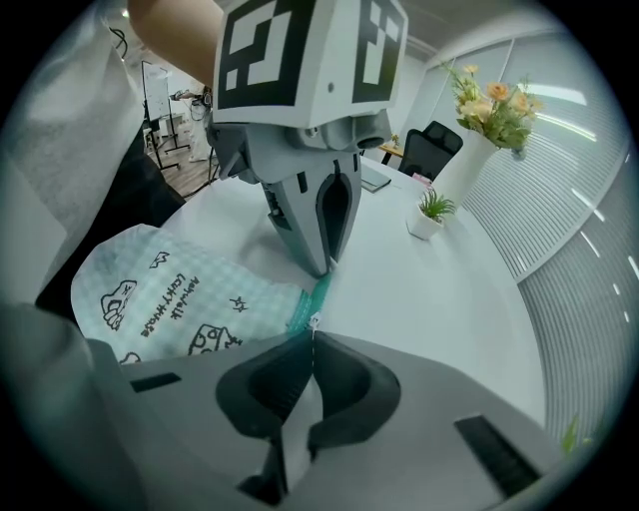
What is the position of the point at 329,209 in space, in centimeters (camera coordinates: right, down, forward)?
(1.3, -4.4, 13.3)

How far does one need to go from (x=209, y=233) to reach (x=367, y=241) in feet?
0.70

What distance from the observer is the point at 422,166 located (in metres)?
0.97

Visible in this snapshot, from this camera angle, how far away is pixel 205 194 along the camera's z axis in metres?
0.21

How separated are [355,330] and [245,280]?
4.20 inches

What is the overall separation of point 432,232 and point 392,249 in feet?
0.32

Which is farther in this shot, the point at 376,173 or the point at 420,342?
the point at 376,173

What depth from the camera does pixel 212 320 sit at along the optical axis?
74 mm

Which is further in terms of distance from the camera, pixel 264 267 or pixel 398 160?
pixel 398 160

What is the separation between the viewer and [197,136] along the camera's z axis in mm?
1713

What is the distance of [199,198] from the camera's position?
0.20 m

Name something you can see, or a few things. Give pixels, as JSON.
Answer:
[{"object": "pouch", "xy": [164, 289]}]

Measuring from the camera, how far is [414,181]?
0.52 m

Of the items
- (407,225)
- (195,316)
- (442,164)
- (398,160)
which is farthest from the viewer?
(398,160)

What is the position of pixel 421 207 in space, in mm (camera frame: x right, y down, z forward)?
(189, -90, 230)

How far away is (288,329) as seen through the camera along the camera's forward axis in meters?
0.09

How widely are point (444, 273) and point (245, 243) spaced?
1.002ft

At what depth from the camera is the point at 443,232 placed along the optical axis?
302 millimetres
